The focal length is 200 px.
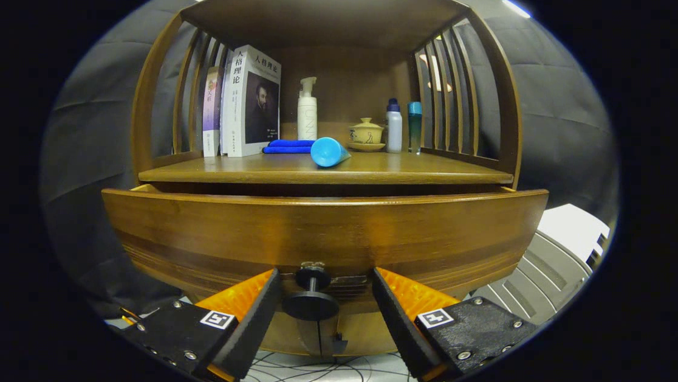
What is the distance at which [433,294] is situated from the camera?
9.4cm

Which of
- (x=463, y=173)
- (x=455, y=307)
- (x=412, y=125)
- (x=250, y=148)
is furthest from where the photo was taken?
(x=412, y=125)

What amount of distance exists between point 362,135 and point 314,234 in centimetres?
33.4

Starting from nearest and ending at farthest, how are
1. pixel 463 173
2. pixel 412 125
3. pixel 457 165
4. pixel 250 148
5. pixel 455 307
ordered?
pixel 455 307 < pixel 463 173 < pixel 457 165 < pixel 250 148 < pixel 412 125

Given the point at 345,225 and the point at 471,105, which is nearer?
the point at 345,225

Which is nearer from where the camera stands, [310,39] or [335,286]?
[335,286]

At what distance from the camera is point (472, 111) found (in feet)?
0.879

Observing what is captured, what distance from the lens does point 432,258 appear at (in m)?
0.146

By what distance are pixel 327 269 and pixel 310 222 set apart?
0.157 feet

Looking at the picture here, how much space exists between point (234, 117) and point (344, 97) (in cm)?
32.1

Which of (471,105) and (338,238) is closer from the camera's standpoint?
(338,238)

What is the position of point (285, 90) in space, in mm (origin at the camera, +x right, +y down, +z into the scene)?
(-150, -332, 489)

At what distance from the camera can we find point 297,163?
0.246 meters

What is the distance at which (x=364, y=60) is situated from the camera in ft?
1.531

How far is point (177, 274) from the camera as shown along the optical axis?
139 mm

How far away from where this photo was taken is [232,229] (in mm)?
126

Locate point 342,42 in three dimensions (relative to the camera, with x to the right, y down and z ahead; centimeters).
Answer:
(2.0, -49.8, 42.5)

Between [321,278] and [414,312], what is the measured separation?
0.075 m

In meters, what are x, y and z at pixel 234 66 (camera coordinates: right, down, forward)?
(-0.203, -0.285, 0.280)

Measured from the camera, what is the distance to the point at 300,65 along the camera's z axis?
0.468 m

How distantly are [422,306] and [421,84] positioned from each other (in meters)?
0.589

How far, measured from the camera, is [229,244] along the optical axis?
13.0 centimetres

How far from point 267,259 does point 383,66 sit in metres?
0.618
